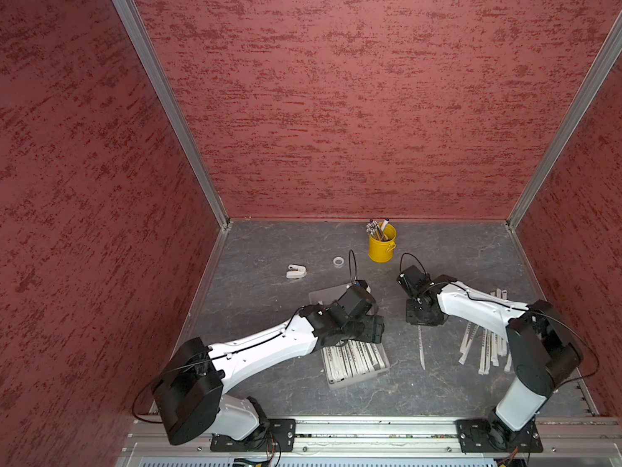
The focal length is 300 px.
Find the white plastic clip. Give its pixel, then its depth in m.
(294, 271), 1.054 m
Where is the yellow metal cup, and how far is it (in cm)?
(380, 250), 106.0 cm
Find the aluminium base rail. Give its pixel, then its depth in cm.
(353, 439), 75.9 cm
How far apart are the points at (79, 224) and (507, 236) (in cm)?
130.0
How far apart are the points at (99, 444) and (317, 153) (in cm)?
94.1
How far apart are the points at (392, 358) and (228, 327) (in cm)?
50.9
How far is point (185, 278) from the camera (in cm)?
100.9
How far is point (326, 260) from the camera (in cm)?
110.8
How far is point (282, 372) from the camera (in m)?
0.86
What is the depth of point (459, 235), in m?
1.19
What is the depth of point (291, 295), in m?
1.02
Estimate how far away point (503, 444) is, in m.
0.67
